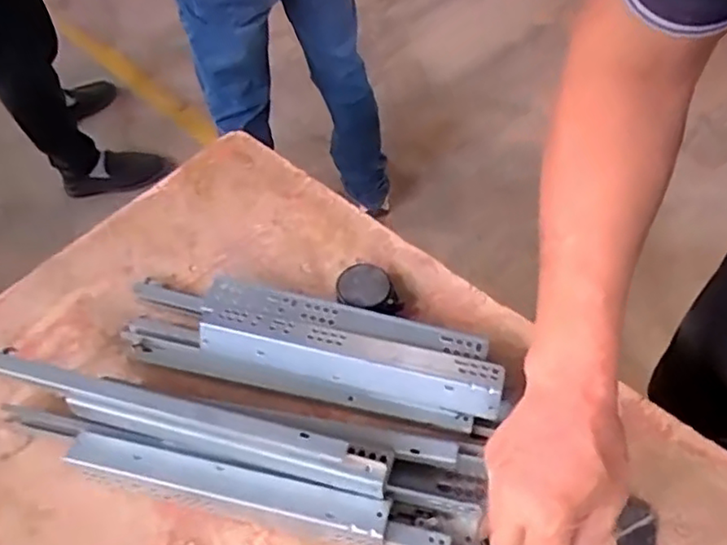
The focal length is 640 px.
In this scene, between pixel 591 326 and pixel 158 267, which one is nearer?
pixel 591 326

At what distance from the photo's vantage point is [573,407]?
1.340ft

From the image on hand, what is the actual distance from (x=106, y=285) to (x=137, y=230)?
0.072m

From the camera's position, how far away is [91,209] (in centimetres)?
180.9

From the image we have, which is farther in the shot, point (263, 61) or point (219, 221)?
point (263, 61)

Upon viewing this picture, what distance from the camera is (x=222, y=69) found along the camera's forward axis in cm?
122.4

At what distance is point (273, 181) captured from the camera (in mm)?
765

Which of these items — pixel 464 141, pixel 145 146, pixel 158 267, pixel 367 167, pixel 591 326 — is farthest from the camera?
pixel 145 146

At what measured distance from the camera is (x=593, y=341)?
417 millimetres

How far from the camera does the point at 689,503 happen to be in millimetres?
527

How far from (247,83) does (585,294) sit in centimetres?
100.7

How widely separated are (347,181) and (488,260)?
42.2 cm

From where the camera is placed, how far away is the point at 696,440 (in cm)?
55.5

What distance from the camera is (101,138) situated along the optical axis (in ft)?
6.621

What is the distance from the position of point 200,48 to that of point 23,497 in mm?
883

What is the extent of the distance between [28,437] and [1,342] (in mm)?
120

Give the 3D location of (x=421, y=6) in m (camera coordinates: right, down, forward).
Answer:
(0.225, -1.033, 2.486)

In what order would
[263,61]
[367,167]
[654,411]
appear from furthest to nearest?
1. [367,167]
2. [263,61]
3. [654,411]

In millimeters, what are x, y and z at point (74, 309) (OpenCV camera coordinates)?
(-298, 38, 660)

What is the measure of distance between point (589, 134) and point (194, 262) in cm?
44.7

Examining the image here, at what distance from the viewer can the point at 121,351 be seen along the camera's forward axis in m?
0.628

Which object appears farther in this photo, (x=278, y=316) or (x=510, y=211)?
(x=510, y=211)

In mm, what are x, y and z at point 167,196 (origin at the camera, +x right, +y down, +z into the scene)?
(-225, -87, 735)
